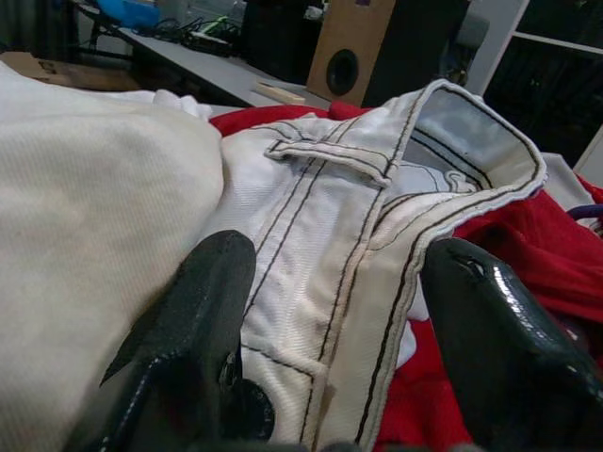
distance camera the spot at pixel (38, 310)
=> Approximately 0.067 m.
How much depth separates the spot at pixel (363, 410) from the spot at pixel (113, 24)?
=> My estimate is 0.921 m.
Quick one: depth of the spot at pixel (91, 266)?
=> 0.077 m from the camera.
In this picture, how far from the camera is the spot at pixel (307, 363)?
=> Approximately 0.099 m.
Compare the depth of the spot at pixel (504, 124) and the spot at pixel (184, 302); which is closer to the camera?
=> The nearer one is the spot at pixel (184, 302).
